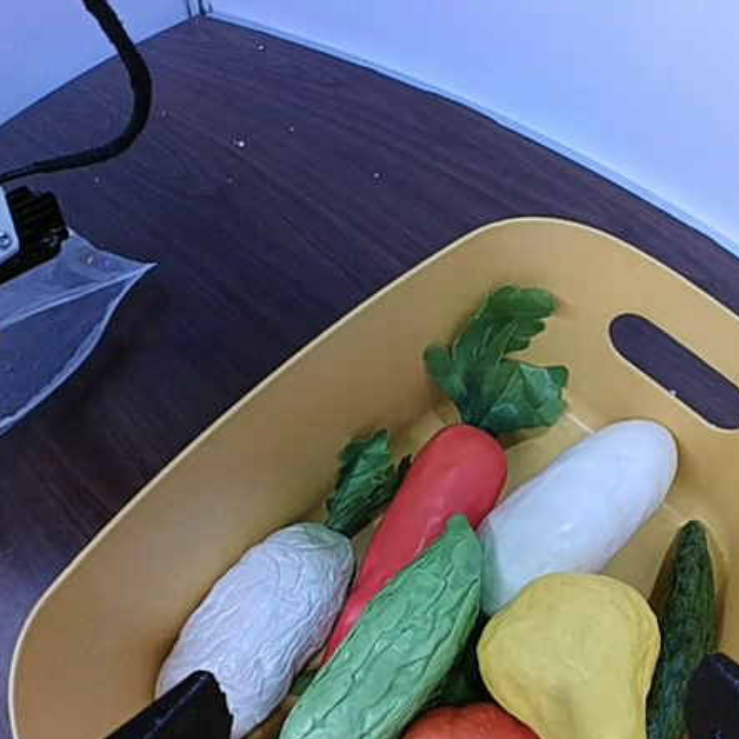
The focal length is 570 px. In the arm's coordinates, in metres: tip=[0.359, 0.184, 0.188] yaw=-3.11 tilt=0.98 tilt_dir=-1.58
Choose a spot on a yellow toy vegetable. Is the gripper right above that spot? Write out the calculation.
Yellow toy vegetable: at (568, 658)
Where the gripper would land: (438, 709)
Error right in the picture ≈ 0.044 m
Error up in the picture ≈ 0.016 m
Picture right, in the arm's axes = (cos(yaw), sin(yaw)) = (cos(-3.11), sin(-3.11)) = (-1.000, -0.032)
Picture up, in the arm's axes = (-sin(yaw), cos(yaw)) = (0.032, -1.000)
Move = error right × picture right + error up × picture up = 0.044 × (-1.000, -0.032) + 0.016 × (0.032, -1.000) = (-0.043, -0.017) m
New position = tip + move = (0.359, 0.184) + (-0.043, -0.017) = (0.316, 0.167) m
Length of the move = √((-0.043)² + (-0.017)²) = 0.046 m
Lined up (within 0.02 m)? 0.046 ≥ 0.02, so no
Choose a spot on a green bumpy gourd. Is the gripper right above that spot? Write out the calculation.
Green bumpy gourd: at (401, 649)
Where the gripper would land: (438, 709)
Error right in the picture ≈ -0.014 m
Error up in the picture ≈ 0.022 m
Picture right, in the arm's axes = (cos(yaw), sin(yaw)) = (cos(-3.11), sin(-3.11)) = (-1.000, -0.032)
Picture up, in the arm's axes = (-sin(yaw), cos(yaw)) = (0.032, -1.000)
Move = error right × picture right + error up × picture up = -0.014 × (-1.000, -0.032) + 0.022 × (0.032, -1.000) = (0.015, -0.022) m
New position = tip + move = (0.359, 0.184) + (0.015, -0.022) = (0.374, 0.162) m
Length of the move = √(0.015² + (-0.022)²) = 0.027 m
Lined up (within 0.02 m)? 0.027 ≥ 0.02, so no
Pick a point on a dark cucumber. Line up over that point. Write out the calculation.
Dark cucumber: at (686, 624)
Where the gripper would land: (438, 709)
Error right in the picture ≈ 0.110 m
Error up in the picture ≈ 0.030 m
Picture right, in the arm's axes = (cos(yaw), sin(yaw)) = (cos(-3.11), sin(-3.11)) = (-1.000, -0.032)
Picture up, in the arm's axes = (-sin(yaw), cos(yaw)) = (0.032, -1.000)
Move = error right × picture right + error up × picture up = 0.110 × (-1.000, -0.032) + 0.030 × (0.032, -1.000) = (-0.109, -0.034) m
New position = tip + move = (0.359, 0.184) + (-0.109, -0.034) = (0.250, 0.150) m
Length of the move = √((-0.109)² + (-0.034)²) = 0.114 m
Lined up before the move (within 0.02 m)? 0.114 ≥ 0.02, so no
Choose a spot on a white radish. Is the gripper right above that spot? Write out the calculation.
White radish: at (568, 517)
Where the gripper would land: (438, 709)
Error right in the picture ≈ 0.056 m
Error up in the picture ≈ 0.078 m
Picture right, in the arm's axes = (cos(yaw), sin(yaw)) = (cos(-3.11), sin(-3.11)) = (-1.000, -0.032)
Picture up, in the arm's axes = (-sin(yaw), cos(yaw)) = (0.032, -1.000)
Move = error right × picture right + error up × picture up = 0.056 × (-1.000, -0.032) + 0.078 × (0.032, -1.000) = (-0.054, -0.080) m
New position = tip + move = (0.359, 0.184) + (-0.054, -0.080) = (0.305, 0.104) m
Length of the move = √((-0.054)² + (-0.080)²) = 0.097 m
Lined up (within 0.02 m)? 0.097 ≥ 0.02, so no
